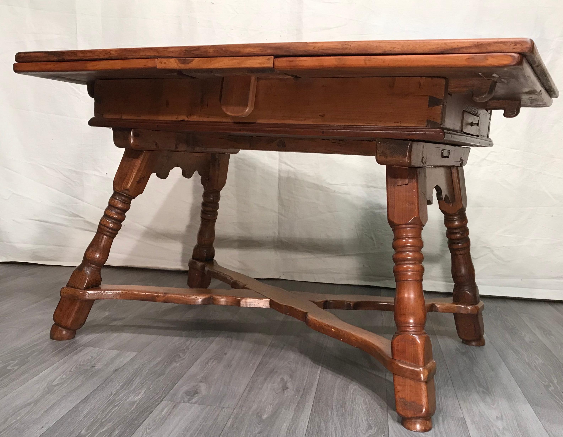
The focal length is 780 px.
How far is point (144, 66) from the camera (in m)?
1.77
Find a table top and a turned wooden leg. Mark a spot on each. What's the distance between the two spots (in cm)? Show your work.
Table top: at (313, 62), depth ≈ 164.2 cm
Turned wooden leg: at (409, 294), depth ≈ 173.8 cm
Difference across the image ≈ 54.1 cm
Depth difference = 173.8 - 164.2 = 9.6 cm
Distance = √(difference across the image² + depth difference²) = √(54.1² + 9.6²) = 54.9 cm
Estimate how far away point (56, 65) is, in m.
1.87
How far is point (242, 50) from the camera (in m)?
1.70
